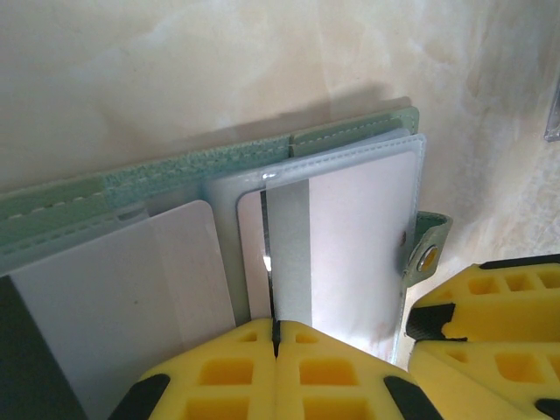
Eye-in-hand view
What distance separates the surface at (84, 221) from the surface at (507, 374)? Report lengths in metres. Estimated: 0.120m.
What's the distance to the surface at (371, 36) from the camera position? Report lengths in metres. Somewhere near 0.095m.
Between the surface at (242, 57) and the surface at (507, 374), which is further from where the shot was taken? The surface at (507, 374) is further away.
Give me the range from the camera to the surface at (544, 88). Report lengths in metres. Roughly 0.195m from the viewpoint.
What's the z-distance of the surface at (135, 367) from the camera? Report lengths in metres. About 0.070m.
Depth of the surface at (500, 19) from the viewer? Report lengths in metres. The depth is 0.138m.
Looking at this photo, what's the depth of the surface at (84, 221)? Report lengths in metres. 0.059m or so.
